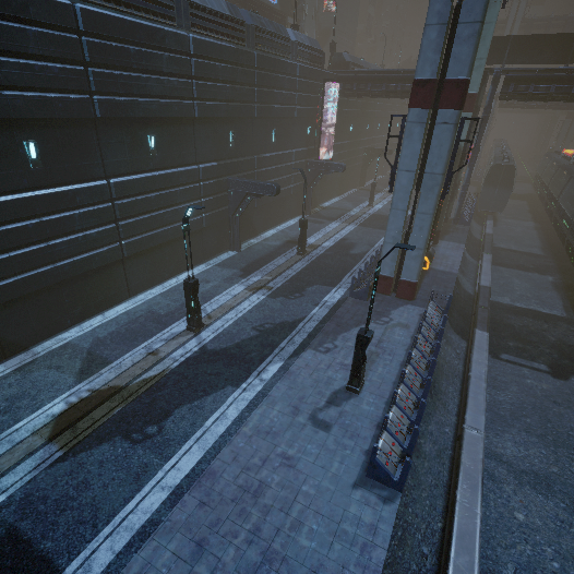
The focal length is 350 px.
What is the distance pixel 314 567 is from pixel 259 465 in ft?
9.53

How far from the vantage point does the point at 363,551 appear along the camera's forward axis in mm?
7826

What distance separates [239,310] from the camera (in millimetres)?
17531

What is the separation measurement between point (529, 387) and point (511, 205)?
40.2 m

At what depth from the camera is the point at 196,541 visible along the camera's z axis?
7.81 m

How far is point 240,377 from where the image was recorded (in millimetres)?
13060

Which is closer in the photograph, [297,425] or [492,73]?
[297,425]

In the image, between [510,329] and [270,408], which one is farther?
[510,329]

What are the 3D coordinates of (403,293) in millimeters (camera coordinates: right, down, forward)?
(6295, 396, 19147)

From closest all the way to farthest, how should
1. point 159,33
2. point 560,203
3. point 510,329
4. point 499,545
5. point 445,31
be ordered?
point 499,545
point 445,31
point 159,33
point 510,329
point 560,203

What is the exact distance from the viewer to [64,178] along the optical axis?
13.9 meters

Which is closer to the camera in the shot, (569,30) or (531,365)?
(531,365)

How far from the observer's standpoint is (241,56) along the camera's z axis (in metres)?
21.4

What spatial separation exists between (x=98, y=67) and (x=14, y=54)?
3199 millimetres

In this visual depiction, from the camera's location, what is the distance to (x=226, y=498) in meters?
8.79

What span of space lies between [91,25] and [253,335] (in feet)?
44.0

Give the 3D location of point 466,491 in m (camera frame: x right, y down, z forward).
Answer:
(5.10, 5.85, 9.71)

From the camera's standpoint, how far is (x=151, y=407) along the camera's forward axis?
11459mm

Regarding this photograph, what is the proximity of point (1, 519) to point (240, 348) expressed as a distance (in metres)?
8.84

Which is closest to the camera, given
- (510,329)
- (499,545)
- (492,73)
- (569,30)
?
(499,545)

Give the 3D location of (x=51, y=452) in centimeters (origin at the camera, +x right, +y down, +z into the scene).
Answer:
(-686, 484, 973)

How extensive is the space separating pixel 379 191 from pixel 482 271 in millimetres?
24702

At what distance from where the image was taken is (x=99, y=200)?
50.0 ft
